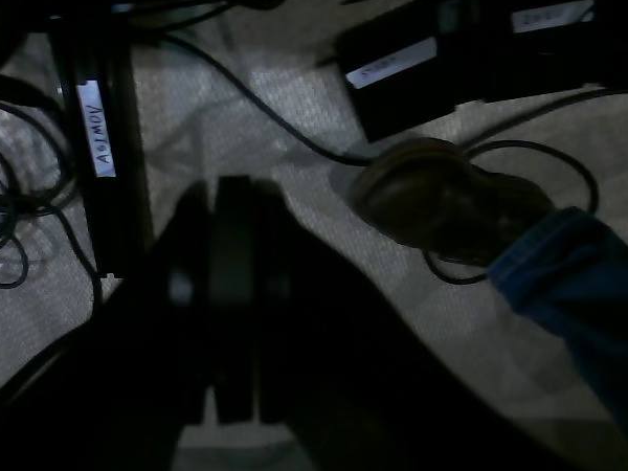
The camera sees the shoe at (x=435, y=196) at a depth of 20.9 in.
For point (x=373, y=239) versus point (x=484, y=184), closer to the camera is point (x=484, y=184).
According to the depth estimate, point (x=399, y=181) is 20.9 in from the camera.
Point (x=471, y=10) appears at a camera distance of 19.5 in.
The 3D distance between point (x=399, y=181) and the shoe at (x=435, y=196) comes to 1.4 in.
